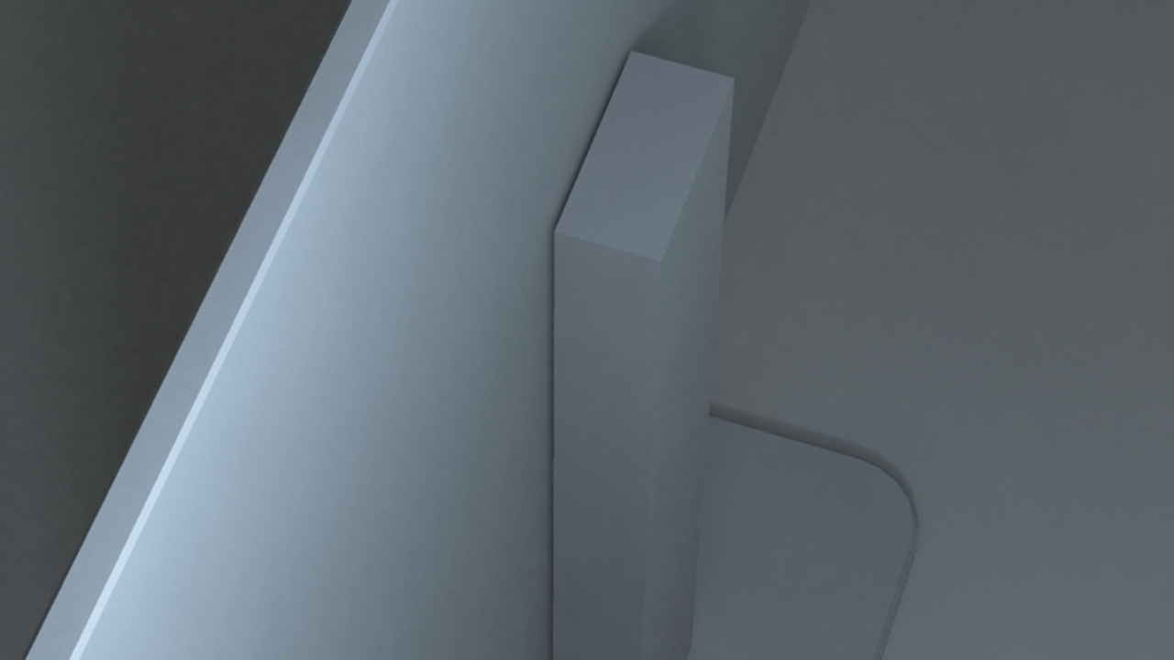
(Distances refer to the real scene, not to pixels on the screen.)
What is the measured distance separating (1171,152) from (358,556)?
1.741ft

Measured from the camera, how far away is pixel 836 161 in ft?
3.557

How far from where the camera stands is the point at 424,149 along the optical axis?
1.930 ft

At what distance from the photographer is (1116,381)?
1.035m

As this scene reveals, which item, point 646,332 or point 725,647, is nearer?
point 646,332

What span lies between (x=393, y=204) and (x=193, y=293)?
483 millimetres

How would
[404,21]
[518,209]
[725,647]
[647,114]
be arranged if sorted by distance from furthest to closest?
[725,647]
[647,114]
[518,209]
[404,21]

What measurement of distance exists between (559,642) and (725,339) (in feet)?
0.641

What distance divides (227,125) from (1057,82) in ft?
0.928

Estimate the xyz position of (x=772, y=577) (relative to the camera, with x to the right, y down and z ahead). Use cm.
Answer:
(5.6, 7.5, 98.1)

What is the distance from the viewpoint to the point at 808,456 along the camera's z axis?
100.6 cm

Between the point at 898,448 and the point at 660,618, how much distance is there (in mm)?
165

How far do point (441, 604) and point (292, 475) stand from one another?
0.538 ft

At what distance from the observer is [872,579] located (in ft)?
3.219

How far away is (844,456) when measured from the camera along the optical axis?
1.006 meters

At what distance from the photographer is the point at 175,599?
20.13 inches

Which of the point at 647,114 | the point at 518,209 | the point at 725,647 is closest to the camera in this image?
the point at 518,209

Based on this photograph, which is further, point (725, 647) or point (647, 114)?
point (725, 647)

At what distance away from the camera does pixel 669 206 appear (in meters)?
0.724

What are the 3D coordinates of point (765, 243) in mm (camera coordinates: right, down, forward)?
(59, -29, 1065)

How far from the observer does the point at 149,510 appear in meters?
0.485

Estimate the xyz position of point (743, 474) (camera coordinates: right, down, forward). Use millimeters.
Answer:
(48, 45, 1002)

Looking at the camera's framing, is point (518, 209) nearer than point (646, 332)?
Yes
